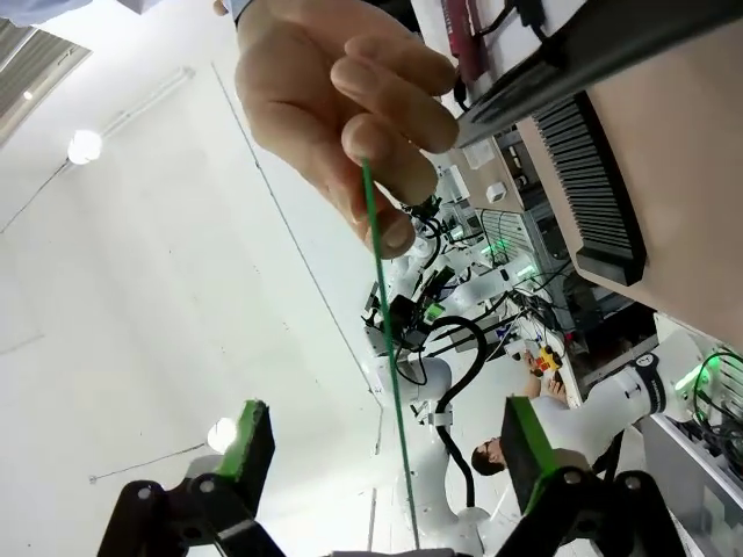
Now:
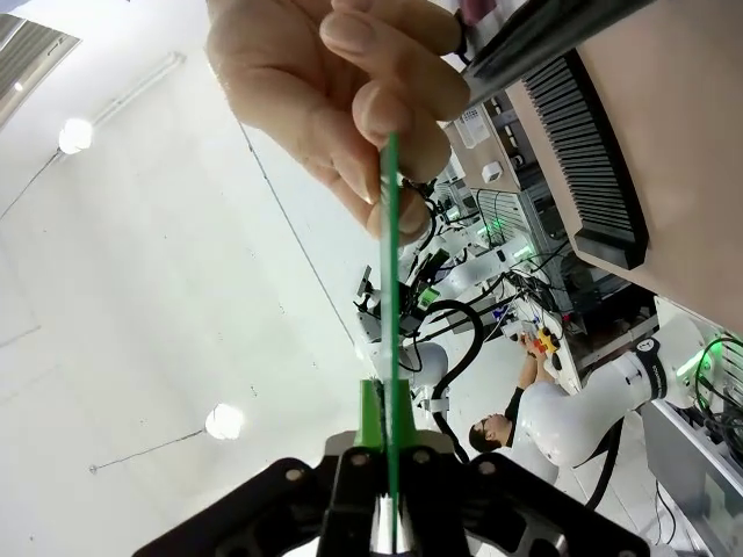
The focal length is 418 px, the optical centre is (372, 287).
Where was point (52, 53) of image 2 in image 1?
[62, 63]
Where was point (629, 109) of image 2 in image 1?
[628, 133]
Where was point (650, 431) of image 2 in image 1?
[650, 445]
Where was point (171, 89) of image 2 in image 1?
[179, 104]
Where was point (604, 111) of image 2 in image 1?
[604, 135]
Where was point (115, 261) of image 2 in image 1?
[120, 273]
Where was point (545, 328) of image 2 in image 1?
[547, 347]
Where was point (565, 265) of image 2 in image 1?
[568, 284]
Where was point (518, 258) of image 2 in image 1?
[521, 277]
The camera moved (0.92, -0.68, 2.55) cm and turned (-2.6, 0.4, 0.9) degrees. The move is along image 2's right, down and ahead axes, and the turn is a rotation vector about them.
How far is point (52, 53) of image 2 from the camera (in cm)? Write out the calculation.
In image 1: (62, 63)
Lens distortion: too large to triangulate
Estimated depth ≈ 342.4 cm
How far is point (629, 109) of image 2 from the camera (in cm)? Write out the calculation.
In image 1: (628, 133)
Lens distortion: too large to triangulate
Estimated depth ≈ 39.8 cm
